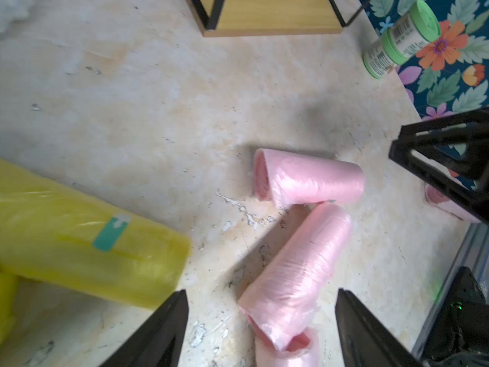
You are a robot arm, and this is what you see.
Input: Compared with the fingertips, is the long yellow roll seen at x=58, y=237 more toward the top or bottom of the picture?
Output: top
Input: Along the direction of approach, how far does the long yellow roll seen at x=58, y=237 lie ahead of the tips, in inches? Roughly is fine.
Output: 1
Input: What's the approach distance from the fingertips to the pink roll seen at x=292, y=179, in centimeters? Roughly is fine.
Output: 12
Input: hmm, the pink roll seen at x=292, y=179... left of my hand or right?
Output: right
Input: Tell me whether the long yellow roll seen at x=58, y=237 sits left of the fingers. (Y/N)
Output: Y
